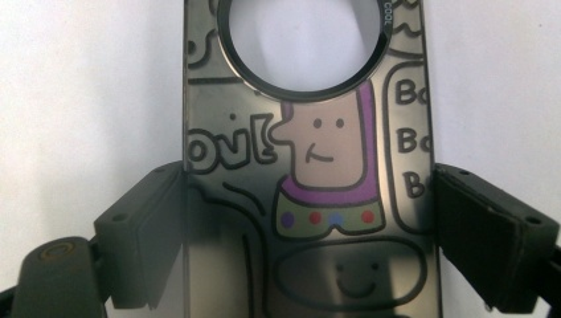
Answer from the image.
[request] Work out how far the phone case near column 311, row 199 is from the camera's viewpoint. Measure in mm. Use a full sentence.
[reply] The distance from the camera to the phone case near column 311, row 199 is 78 mm.
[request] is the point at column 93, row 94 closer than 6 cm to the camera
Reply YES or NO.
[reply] NO
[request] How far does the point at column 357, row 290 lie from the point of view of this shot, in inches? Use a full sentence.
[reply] The point at column 357, row 290 appears at a camera distance of 3 in.
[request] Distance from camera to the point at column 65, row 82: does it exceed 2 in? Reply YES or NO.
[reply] YES
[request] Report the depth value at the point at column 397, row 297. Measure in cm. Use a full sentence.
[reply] Measured from the camera, the point at column 397, row 297 is 8 cm away.
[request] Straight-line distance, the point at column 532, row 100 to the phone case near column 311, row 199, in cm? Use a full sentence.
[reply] The phone case near column 311, row 199 lies at a distance from the point at column 532, row 100 of about 9 cm.
